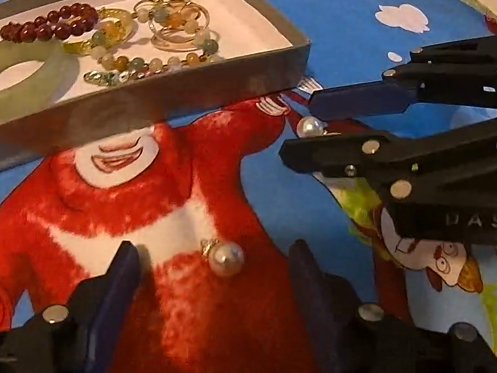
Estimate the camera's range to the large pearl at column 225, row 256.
approx. 12.0 centimeters
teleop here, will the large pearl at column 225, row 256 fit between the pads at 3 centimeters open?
yes
